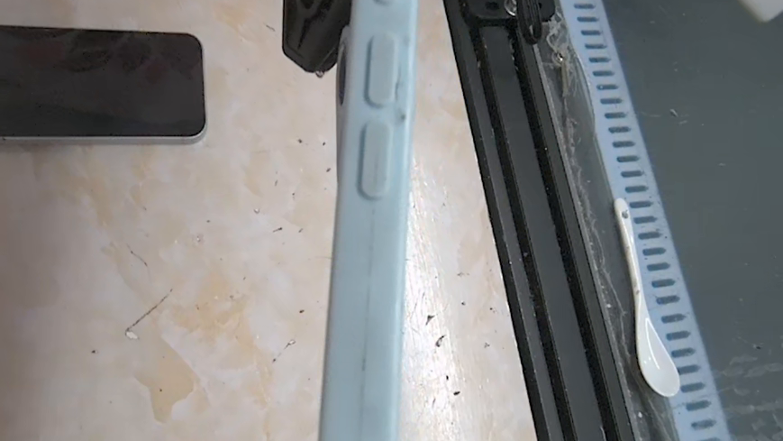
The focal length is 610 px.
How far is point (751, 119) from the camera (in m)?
0.467
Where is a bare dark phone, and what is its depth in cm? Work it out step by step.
Position in the image: (39, 83)
Edges: (75, 139), (80, 29)
Span in the image = √((80 − 75)² + (139 − 29)²) = 110 px
True span ≈ 6.9 cm
Distance from the camera = focal length × true span / span in the image = 610 × 6.9 / 110 = 38.3 cm
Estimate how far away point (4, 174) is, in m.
0.355
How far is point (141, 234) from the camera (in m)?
0.361
